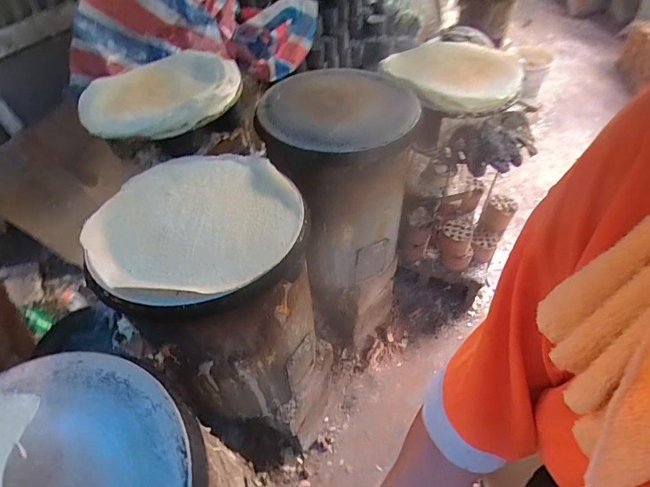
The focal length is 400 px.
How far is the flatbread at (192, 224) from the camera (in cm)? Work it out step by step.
Endpoints: (83, 224), (303, 224)
True span ≈ 39.1 cm
Apparent span = 303 - 83 = 220 px
Distance = focal length · true span / apparent span = 400 · 39.1 / 220 = 71.1 cm
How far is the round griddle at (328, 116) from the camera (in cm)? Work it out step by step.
Endpoints: (256, 110), (421, 110)
True span ≈ 38.1 cm
Apparent span = 421 - 256 = 165 px
Distance = focal length · true span / apparent span = 400 · 38.1 / 165 = 92.4 cm
